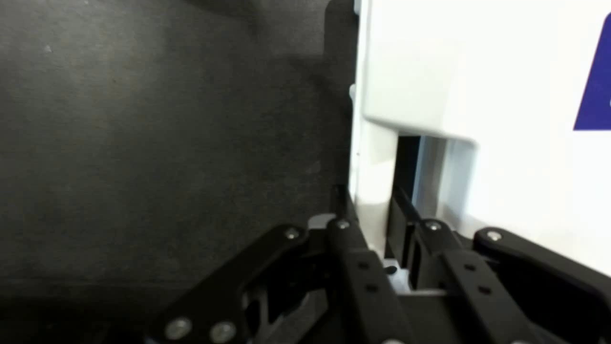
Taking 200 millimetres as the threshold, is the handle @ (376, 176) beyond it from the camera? no
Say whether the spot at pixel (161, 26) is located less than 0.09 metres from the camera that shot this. no
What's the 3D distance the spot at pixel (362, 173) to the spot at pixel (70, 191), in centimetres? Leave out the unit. 17
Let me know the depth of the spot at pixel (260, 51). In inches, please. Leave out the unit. 7
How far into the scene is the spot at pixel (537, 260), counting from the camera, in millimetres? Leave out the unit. 106
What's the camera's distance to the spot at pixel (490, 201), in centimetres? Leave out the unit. 14
